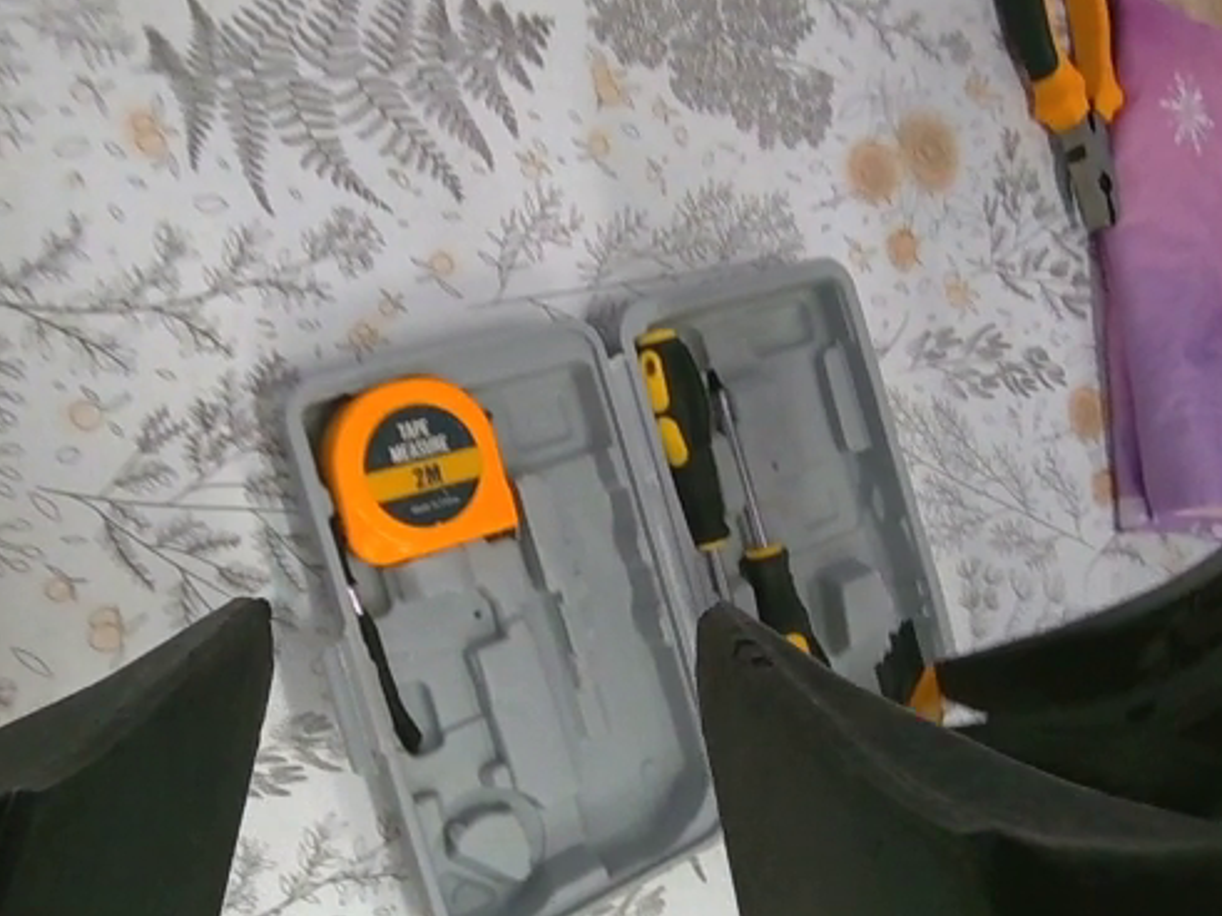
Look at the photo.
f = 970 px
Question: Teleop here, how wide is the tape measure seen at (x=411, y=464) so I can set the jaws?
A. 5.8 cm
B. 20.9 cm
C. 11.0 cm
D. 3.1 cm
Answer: A

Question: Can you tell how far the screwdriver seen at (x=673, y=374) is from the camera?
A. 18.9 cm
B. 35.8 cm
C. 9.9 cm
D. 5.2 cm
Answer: B

